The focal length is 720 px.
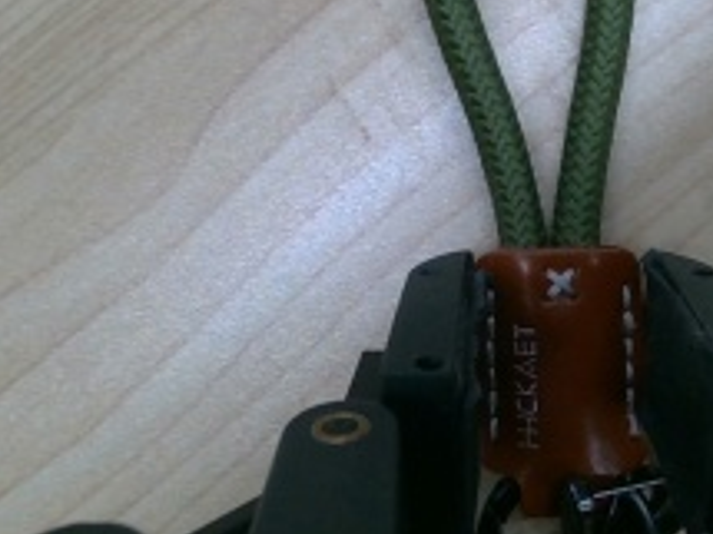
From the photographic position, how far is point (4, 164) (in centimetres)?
12.4

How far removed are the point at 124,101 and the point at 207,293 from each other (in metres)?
0.032

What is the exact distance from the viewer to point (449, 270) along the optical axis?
0.086 meters

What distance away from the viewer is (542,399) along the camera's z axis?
8.6 cm

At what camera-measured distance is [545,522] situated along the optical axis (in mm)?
93

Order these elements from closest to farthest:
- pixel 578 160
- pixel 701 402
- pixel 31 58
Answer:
pixel 701 402
pixel 578 160
pixel 31 58

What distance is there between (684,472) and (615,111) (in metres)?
0.054

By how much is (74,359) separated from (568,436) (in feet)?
0.262

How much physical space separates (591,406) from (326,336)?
0.150 feet

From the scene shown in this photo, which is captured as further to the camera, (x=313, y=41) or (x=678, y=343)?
(x=313, y=41)

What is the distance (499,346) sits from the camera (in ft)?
0.289

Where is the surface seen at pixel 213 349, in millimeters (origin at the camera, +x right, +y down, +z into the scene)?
(-22, 13, 120)

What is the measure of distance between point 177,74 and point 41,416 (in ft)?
0.193

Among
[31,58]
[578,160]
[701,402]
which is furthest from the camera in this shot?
[31,58]

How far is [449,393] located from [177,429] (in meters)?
0.065

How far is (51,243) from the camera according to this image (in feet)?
0.404

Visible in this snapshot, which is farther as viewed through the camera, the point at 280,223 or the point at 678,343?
the point at 280,223

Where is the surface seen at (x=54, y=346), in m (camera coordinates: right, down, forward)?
(-0.047, 0.013, 0.124)

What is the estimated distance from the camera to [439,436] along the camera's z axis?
72mm

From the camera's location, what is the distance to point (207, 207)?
0.118 m

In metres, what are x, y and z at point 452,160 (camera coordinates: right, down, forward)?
(0.015, -0.016, 0.110)

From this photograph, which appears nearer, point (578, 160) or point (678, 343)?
point (678, 343)

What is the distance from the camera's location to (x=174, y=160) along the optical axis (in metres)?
0.119
